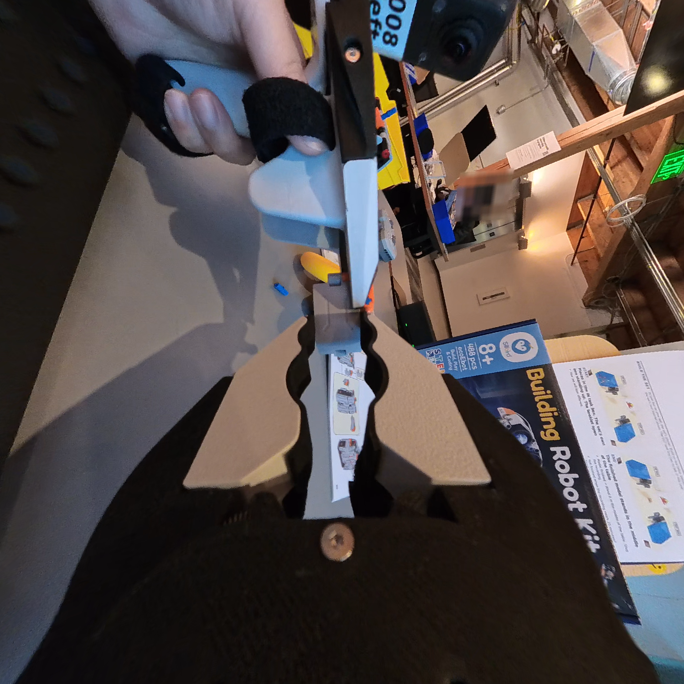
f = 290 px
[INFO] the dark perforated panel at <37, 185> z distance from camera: 11.0 centimetres
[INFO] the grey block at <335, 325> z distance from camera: 15.0 centimetres
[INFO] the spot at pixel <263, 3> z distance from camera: 11.5 centimetres
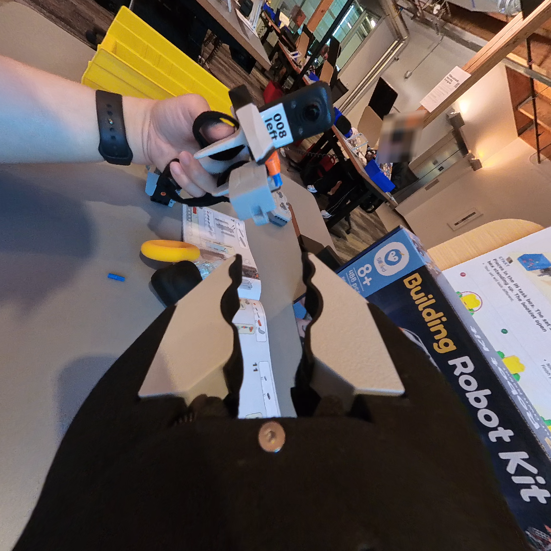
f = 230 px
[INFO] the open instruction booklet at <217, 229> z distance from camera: 40.9 centimetres
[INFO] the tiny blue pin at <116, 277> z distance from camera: 25.5 centimetres
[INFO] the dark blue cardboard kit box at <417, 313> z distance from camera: 26.0 centimetres
